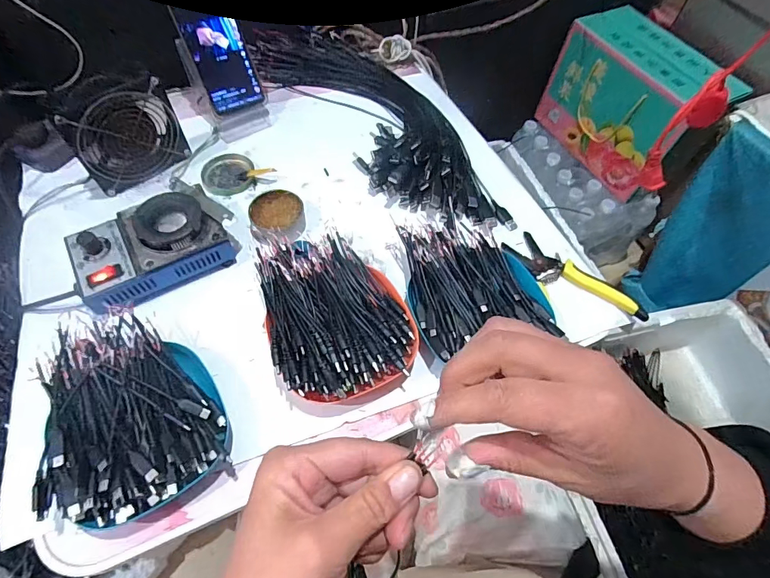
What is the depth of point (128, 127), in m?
0.48
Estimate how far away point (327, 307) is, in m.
0.41
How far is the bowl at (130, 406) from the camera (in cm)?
37.2
